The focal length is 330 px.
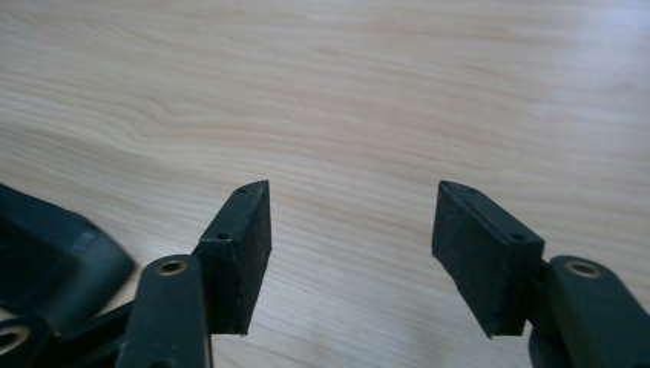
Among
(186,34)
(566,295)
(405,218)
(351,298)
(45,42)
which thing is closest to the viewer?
(566,295)

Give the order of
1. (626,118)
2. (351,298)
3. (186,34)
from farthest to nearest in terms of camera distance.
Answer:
(186,34), (626,118), (351,298)

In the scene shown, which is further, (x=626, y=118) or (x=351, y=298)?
(x=626, y=118)

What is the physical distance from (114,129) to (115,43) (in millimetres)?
146

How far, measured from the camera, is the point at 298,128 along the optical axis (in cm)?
21.8

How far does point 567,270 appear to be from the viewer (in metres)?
0.064

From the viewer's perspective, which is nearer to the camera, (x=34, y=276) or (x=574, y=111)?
(x=34, y=276)

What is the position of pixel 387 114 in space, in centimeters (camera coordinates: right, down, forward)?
(4.1, -4.5, 21.7)

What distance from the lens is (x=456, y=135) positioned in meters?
0.197

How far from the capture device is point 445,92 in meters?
0.224

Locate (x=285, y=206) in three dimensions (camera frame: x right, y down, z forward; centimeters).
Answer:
(-2.1, 1.2, 17.9)

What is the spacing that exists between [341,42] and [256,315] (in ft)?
0.750

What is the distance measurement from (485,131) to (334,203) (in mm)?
101

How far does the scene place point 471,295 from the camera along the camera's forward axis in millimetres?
83

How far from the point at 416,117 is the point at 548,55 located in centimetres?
11.6

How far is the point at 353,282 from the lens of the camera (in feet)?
0.484

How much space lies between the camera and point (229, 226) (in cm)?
7.7

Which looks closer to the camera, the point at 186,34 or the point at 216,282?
the point at 216,282

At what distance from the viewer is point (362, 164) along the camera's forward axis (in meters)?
0.191

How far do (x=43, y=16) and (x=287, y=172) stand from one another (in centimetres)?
42.4

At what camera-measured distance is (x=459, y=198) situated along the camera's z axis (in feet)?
0.294

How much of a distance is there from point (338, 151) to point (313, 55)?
0.113 m

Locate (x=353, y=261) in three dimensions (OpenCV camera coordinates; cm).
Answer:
(1.3, 3.6, 15.4)
